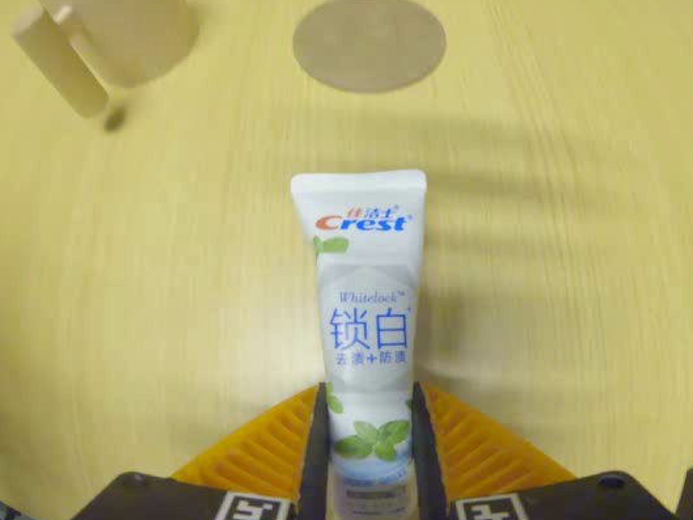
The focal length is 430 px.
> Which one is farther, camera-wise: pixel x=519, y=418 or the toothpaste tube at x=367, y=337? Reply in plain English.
The farther one is pixel x=519, y=418.
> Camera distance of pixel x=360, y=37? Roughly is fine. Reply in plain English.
Depth: 22 centimeters.
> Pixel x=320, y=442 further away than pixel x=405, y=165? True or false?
False
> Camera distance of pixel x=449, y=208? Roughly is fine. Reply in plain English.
Around 19 centimeters.
